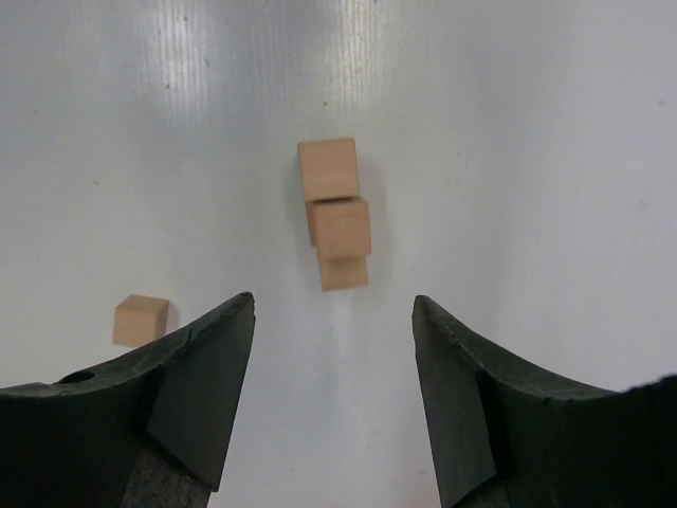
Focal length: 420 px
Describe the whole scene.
A camera looks down past two dark gripper fingers at a pale, smooth surface. Several plain tan blocks are stacked or grouped near the middle, and another block sits by itself near the left finger. Soft reflections show on the surface.
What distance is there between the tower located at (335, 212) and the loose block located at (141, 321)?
18.1 cm
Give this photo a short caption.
Gripper above small wooden blocks
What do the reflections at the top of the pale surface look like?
Bright patches with thin vertical streaks
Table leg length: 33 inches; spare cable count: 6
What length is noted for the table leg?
33 inches
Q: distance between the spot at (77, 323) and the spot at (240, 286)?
13.3 cm
